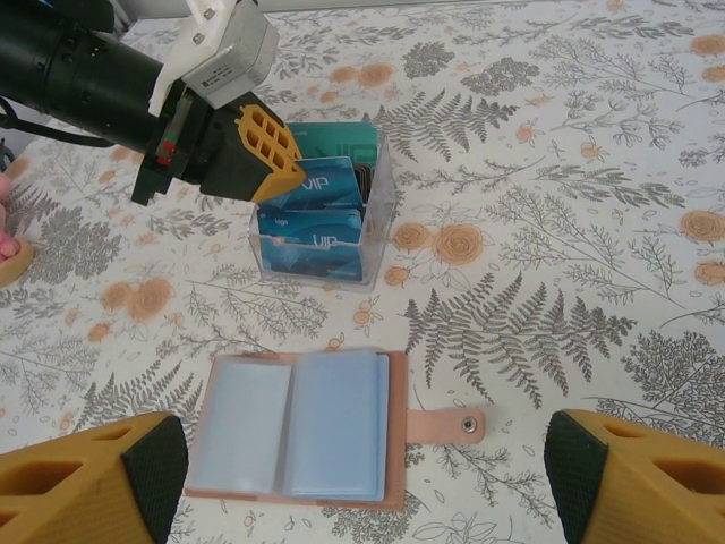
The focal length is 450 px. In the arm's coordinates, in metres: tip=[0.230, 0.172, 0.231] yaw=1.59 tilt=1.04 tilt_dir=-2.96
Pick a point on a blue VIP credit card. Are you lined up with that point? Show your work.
Blue VIP credit card: at (329, 187)
Going straight down, the gripper lands at: (462, 509)
Error right in the image ≈ -0.067 m
Error up in the image ≈ 0.212 m
Image right, in the arm's axes = (cos(yaw), sin(yaw)) = (cos(1.59), sin(1.59)) = (-0.019, 1.000)
Image up, in the arm's axes = (-sin(yaw), cos(yaw)) = (-1.000, -0.019)
Move = error right · image right + error up · image up = -0.067 · (-0.019, 1.000) + 0.212 · (-1.000, -0.019) = (-0.211, -0.071) m
Target = tip + move = (0.230, 0.172) + (-0.211, -0.071) = (0.019, 0.101) m
Length of the move = √((-0.211)² + (-0.071)²) = 0.223 m
Lined up (within 0.02 m)? 0.223 ≥ 0.02, so no
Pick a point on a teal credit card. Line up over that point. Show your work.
Teal credit card: at (354, 141)
Going straight down, the gripper lands at: (462, 509)
Error right in the image ≈ -0.050 m
Error up in the image ≈ 0.264 m
Image right, in the arm's axes = (cos(yaw), sin(yaw)) = (cos(1.59), sin(1.59)) = (-0.019, 1.000)
Image up, in the arm's axes = (-sin(yaw), cos(yaw)) = (-1.000, -0.019)
Move = error right · image right + error up · image up = -0.050 · (-0.019, 1.000) + 0.264 · (-1.000, -0.019) = (-0.263, -0.055) m
Target = tip + move = (0.230, 0.172) + (-0.263, -0.055) = (-0.033, 0.117) m
Length of the move = √((-0.263)² + (-0.055)²) = 0.269 m
Lined up already (within 0.02 m)? 0.269 ≥ 0.02, so no
